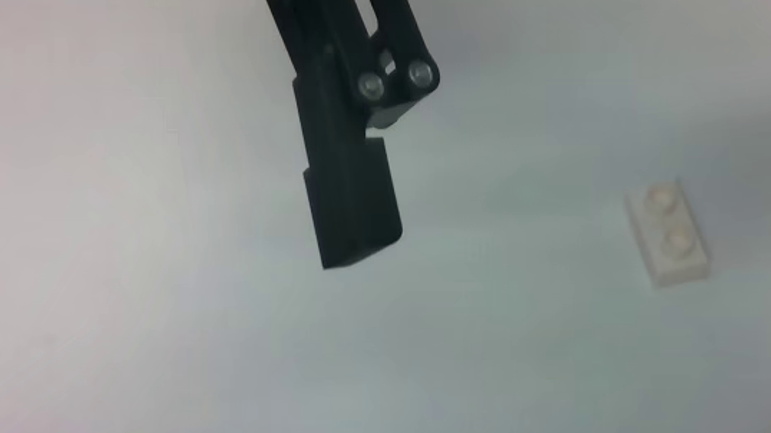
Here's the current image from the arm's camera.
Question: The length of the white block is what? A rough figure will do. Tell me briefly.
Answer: That's around 0.03 meters.

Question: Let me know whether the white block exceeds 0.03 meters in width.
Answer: no

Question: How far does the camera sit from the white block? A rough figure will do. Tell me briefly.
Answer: Maybe 0.27 meters.

